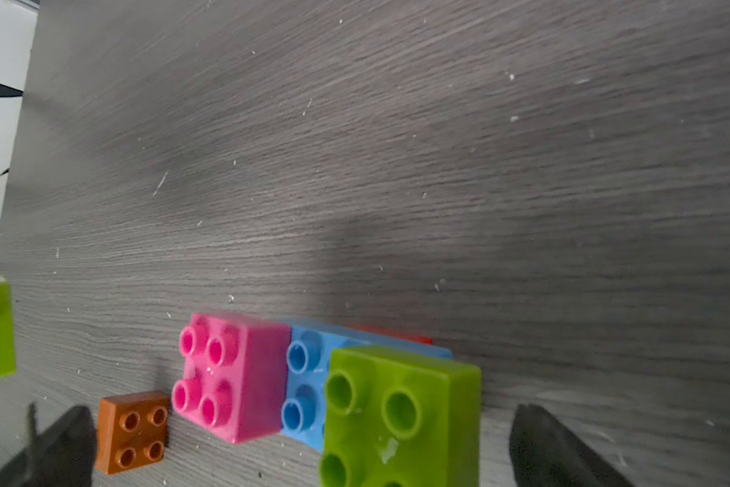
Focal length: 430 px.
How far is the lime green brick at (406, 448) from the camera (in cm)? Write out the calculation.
Physical span ≈ 3.4 cm
Edges: (324, 443), (478, 454)
Span in the image = √((478 − 324)² + (454 − 443)²) = 154 px
Distance = focal length × physical span ÷ span in the image = 430 × 3.4 ÷ 154 = 9.5 cm
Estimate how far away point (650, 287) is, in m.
0.114
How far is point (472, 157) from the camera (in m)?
0.154
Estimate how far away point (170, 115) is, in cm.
32.6
